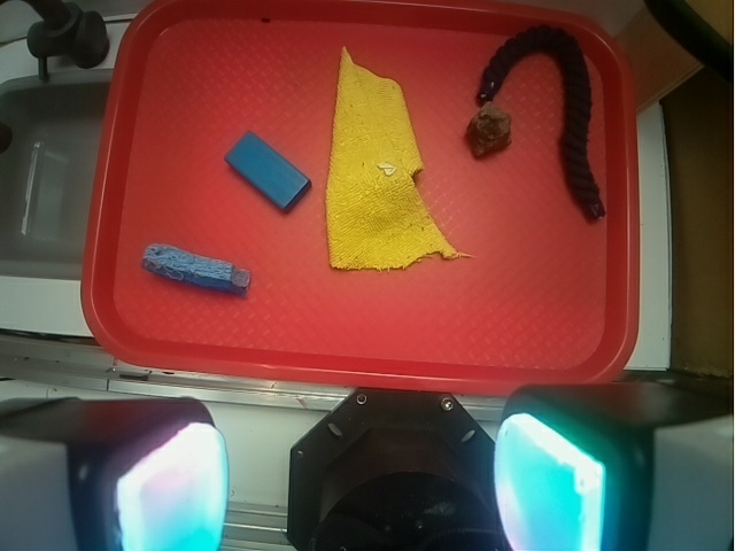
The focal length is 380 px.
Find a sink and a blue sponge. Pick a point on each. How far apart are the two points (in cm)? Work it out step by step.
Sink: pixel (47, 172), depth ≈ 30.0 cm
Blue sponge: pixel (193, 266), depth ≈ 27.2 cm
Offset across the image ≈ 16.4 cm
Depth offset = 30.0 - 27.2 = 2.8 cm
Distance = √(offset across the image² + depth offset²) = √(16.4² + 2.8²) = 16.6 cm
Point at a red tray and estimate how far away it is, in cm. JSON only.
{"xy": [114, 172], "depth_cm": 28.7}
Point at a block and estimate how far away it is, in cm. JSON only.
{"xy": [268, 170], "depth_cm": 28.2}
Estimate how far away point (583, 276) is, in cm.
28.3
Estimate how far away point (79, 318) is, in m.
0.290
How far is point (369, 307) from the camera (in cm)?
28.4
